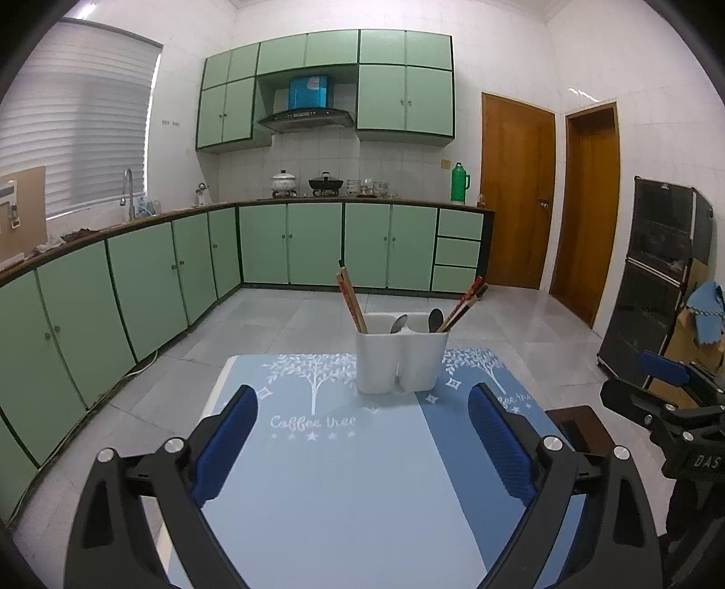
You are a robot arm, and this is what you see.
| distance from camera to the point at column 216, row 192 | 250 centimetres. |
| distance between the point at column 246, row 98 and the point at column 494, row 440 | 275 centimetres. |
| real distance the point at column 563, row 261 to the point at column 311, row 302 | 258 centimetres. |
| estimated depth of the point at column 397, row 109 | 177 centimetres. |
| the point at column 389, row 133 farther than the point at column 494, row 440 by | 184 centimetres. |
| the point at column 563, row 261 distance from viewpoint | 237 centimetres. |
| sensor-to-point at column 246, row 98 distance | 177 centimetres. |
